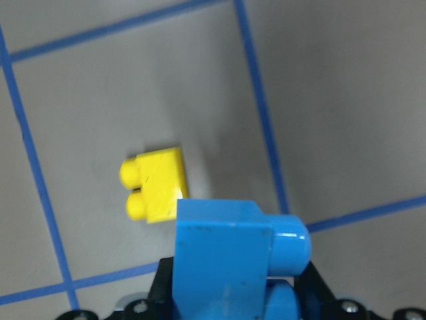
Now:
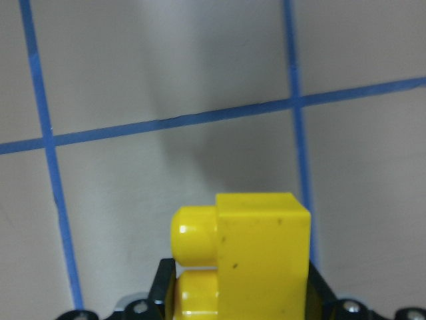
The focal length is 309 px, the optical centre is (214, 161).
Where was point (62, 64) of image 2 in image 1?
out of view
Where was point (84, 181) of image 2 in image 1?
[39, 102]
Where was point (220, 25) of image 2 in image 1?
out of view
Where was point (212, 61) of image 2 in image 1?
out of view
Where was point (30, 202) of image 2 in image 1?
out of view
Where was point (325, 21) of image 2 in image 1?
out of view
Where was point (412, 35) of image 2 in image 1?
out of view
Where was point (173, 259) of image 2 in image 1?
on the gripper
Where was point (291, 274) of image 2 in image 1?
moved
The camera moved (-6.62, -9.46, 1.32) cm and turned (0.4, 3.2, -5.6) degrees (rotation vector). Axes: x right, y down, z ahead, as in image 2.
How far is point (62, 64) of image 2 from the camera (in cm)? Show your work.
Match in image 1: out of view, so can't triangulate
Estimated depth ≈ 28.1 cm
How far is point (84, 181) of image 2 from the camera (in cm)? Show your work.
Match in image 1: (39, 102)
Lens distortion: small
With the camera's turn undone = (39, 102) rotated by (-0.4, -3.2, 5.6) degrees = (23, 84)
Shift in y = 84 - 181 = -97 px
Pixels from centre = 84 - 161 = -77 px
Depth = (focal length * move down - pixels from centre * move ahead) / shift = (309 * (-9.46) - (-77) * 1.32) / (-97) = (-2923.14 - (-101.64)) / (-97) = -2821.5 / (-97) = 29.1 cm
